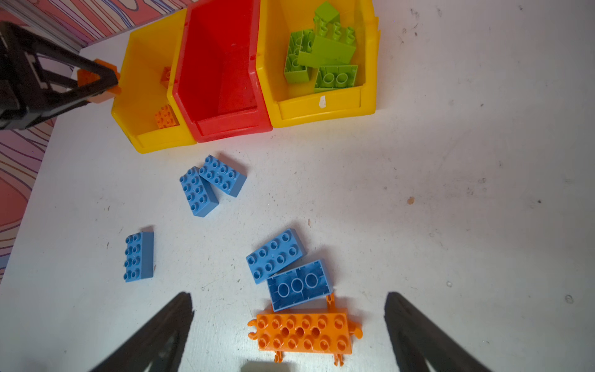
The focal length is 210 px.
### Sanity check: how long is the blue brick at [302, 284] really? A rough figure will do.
64 mm

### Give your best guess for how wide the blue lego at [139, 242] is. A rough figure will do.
40 mm

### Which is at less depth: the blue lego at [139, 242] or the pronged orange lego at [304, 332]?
The pronged orange lego

